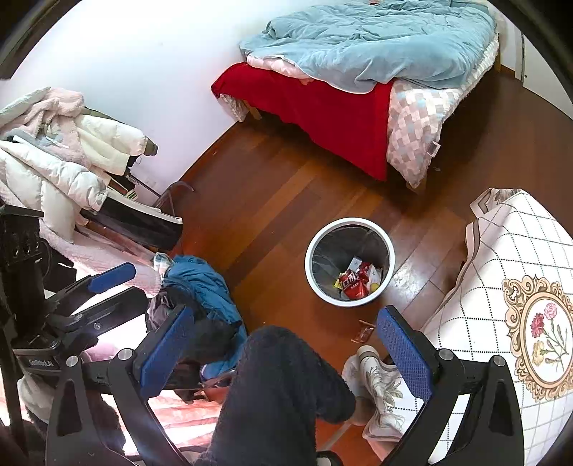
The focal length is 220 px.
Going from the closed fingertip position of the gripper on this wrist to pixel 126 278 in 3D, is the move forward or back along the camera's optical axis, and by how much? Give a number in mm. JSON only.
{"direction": "forward", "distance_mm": 57}

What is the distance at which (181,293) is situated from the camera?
0.778 m

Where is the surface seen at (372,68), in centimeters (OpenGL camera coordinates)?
(24.9, 49.9, -44.6)

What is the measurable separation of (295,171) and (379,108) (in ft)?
2.190

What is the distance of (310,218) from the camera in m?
1.016

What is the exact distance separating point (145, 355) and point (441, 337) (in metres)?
0.403

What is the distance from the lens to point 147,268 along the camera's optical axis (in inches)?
27.72

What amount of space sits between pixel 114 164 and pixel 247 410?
1.103 m

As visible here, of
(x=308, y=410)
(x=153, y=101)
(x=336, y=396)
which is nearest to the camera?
(x=308, y=410)

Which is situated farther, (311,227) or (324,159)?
(324,159)

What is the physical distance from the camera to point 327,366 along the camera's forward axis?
0.465 meters

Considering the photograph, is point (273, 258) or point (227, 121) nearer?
point (273, 258)

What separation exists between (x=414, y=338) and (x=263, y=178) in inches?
50.26

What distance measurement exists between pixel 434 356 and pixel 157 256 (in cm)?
105.3

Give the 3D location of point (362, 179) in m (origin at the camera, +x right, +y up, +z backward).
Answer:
(0.370, 0.305, -0.975)

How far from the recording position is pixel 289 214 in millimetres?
1079

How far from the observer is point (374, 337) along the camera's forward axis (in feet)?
2.283

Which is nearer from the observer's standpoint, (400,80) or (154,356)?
(154,356)

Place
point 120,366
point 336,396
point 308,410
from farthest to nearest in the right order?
1. point 336,396
2. point 308,410
3. point 120,366

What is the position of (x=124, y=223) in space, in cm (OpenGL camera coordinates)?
(-64.0, 7.9, -71.2)

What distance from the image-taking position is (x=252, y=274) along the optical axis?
40.42 inches

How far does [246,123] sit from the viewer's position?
1643mm

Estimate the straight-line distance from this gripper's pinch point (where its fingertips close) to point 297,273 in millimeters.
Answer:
810

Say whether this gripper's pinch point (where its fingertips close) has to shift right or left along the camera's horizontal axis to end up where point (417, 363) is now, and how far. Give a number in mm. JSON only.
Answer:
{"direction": "right", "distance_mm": 52}

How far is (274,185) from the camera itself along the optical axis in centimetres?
120.5

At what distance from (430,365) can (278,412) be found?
0.358 metres

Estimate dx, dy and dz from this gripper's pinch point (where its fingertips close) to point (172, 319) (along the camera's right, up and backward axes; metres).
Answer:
(-0.055, 0.000, 0.037)
